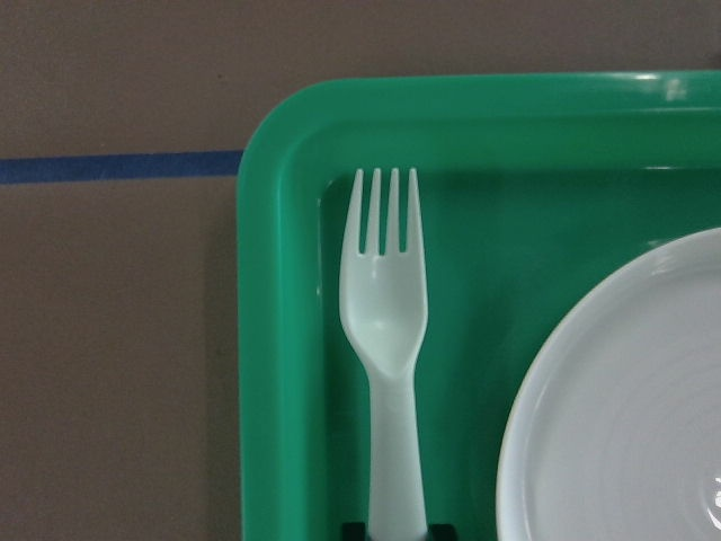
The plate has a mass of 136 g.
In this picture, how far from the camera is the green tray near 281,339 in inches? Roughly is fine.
7
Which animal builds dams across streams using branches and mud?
Beavers build dams across streams using branches and mud.
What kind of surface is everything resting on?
Everything rests on a plain brown surface with a blue stripe across it.
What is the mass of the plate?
136 g
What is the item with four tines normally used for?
Picking up and eating food
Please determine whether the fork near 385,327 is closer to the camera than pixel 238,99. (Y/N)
Y
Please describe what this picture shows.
A pale fork lies in a green tray beside a round white plate, which is only partly in view.
